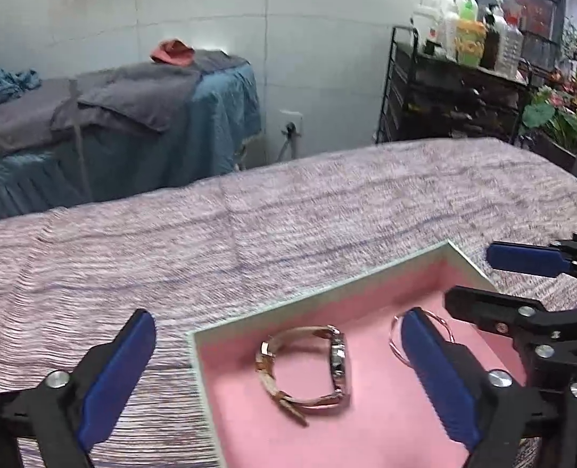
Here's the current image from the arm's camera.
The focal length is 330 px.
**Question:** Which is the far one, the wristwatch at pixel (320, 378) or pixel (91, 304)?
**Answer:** pixel (91, 304)

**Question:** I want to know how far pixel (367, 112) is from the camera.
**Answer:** 126.1 cm

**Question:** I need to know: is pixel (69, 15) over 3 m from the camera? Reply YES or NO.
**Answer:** NO

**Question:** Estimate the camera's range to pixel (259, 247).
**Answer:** 30.4 cm

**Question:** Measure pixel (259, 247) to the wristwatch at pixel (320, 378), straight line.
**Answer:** 14.0 cm

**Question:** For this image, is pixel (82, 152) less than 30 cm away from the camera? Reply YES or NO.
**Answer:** NO

